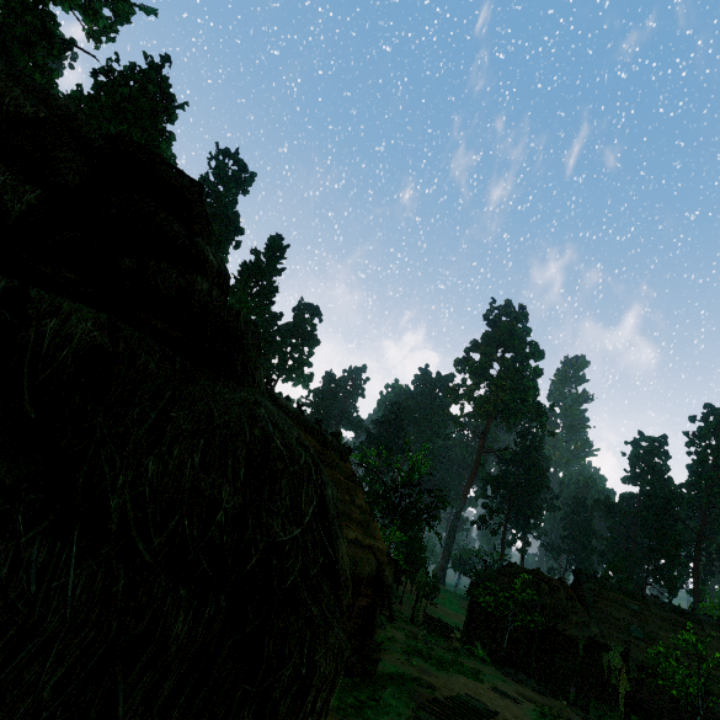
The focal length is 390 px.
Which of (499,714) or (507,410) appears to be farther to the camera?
(507,410)

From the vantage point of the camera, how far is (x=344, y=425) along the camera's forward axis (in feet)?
252

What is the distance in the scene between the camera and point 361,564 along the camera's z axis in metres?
13.7

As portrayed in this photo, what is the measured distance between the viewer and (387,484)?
3831 centimetres

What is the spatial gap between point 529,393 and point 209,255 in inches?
2771

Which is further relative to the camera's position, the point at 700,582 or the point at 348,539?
the point at 700,582

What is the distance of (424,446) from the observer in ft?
127

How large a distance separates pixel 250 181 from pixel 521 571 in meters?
61.5

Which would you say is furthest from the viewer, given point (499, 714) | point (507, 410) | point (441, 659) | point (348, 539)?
point (507, 410)

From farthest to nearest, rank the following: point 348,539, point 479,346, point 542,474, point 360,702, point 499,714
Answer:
point 479,346 → point 542,474 → point 499,714 → point 348,539 → point 360,702

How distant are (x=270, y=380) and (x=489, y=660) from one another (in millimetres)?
22844

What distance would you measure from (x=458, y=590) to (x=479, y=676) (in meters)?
65.8

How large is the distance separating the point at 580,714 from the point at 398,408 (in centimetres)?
5844

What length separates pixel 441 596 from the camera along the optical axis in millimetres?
53872

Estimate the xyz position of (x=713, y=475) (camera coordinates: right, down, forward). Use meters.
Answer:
(55.34, 18.09, 60.84)

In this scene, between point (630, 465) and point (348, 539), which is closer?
point (348, 539)

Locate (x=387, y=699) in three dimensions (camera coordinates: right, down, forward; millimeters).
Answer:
(835, 10721, 12263)

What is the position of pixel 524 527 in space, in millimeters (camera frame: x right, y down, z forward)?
(27060, 27505, 64103)

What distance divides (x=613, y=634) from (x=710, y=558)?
50.6m

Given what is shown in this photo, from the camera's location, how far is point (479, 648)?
80.8 ft

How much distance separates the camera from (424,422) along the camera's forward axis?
7685cm

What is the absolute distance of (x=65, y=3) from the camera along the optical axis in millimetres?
37931

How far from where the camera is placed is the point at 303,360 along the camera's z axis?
63.0 meters
